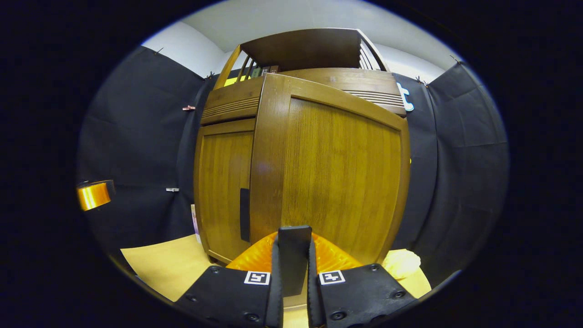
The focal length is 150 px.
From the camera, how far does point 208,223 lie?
0.375 metres

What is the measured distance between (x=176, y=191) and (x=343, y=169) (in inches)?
43.98

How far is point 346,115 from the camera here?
16.2cm

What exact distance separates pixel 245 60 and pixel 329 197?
2.784 feet

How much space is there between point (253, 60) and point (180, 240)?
3.938 feet

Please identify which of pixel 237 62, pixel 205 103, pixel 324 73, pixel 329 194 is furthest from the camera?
pixel 237 62

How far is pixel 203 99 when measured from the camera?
3.013 feet

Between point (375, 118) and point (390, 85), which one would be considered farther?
point (390, 85)

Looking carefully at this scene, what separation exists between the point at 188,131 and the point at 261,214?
3.697 feet

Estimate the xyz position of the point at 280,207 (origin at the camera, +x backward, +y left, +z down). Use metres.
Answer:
(-0.145, 0.012, 0.047)

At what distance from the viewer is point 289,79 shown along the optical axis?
0.139 meters

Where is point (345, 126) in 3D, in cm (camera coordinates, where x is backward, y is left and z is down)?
(-16.2, -6.4, -5.5)

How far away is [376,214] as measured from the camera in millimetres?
186

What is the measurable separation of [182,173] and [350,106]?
112.6 centimetres

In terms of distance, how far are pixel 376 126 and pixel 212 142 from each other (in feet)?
1.290

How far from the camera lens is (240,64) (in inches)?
43.22

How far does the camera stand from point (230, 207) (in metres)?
0.344

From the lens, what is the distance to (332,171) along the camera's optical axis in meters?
0.160

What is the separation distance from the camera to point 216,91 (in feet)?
1.255

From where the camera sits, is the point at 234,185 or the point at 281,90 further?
the point at 234,185

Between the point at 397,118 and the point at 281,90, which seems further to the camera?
the point at 397,118

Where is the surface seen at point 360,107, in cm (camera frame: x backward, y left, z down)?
(-16.4, -9.0, -9.0)

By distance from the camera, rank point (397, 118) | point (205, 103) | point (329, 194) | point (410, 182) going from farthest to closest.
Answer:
point (205, 103) → point (410, 182) → point (397, 118) → point (329, 194)
